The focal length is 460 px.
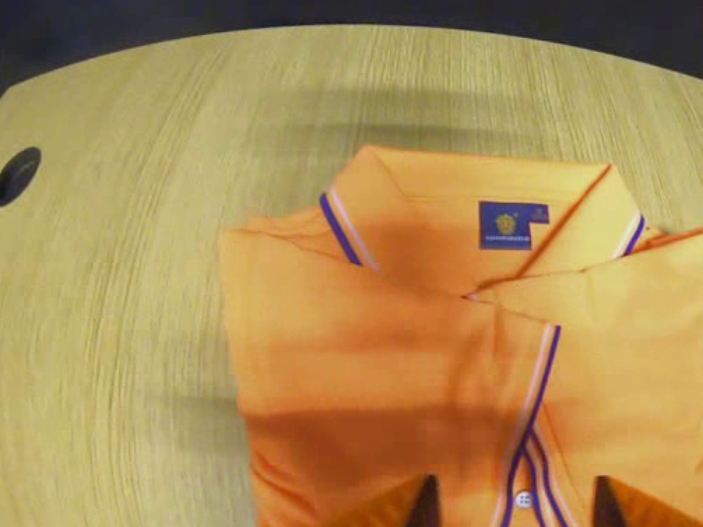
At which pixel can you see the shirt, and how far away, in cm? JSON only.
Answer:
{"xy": [403, 352], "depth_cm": 20.5}

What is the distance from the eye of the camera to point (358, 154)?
0.820 ft

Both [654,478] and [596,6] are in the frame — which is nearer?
[654,478]

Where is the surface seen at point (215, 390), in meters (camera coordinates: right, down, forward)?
(-0.074, 0.069, 0.215)

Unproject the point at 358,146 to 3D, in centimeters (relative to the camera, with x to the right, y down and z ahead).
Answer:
(0.0, -8.0, 26.6)

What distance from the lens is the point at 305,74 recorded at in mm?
299

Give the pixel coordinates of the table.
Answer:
(83, 323)

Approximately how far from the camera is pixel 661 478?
0.158 meters

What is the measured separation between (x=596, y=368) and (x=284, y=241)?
0.576 ft

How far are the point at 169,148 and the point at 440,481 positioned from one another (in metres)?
0.280

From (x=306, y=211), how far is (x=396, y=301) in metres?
0.076

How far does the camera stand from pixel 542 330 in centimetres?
19.5

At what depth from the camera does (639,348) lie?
185 mm

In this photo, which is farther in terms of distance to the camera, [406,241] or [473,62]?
[473,62]

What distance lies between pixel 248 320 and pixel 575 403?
168mm

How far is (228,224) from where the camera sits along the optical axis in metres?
0.253

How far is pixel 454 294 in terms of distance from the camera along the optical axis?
219mm

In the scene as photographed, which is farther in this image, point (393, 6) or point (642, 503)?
point (393, 6)

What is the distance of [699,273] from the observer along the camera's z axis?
0.187 m
